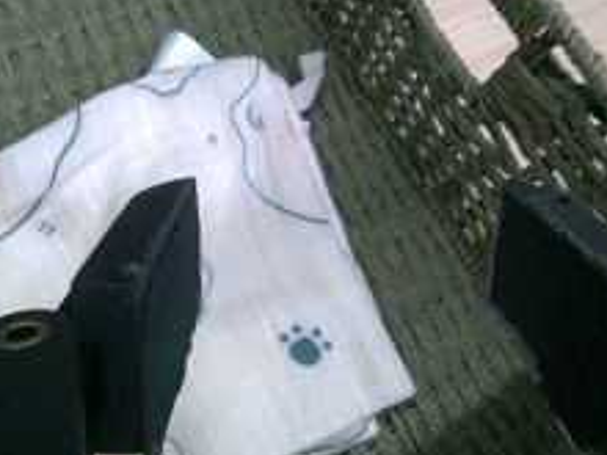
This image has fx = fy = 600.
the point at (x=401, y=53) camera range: 229 millimeters
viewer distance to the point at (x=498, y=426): 238 millimeters
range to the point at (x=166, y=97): 226 millimeters
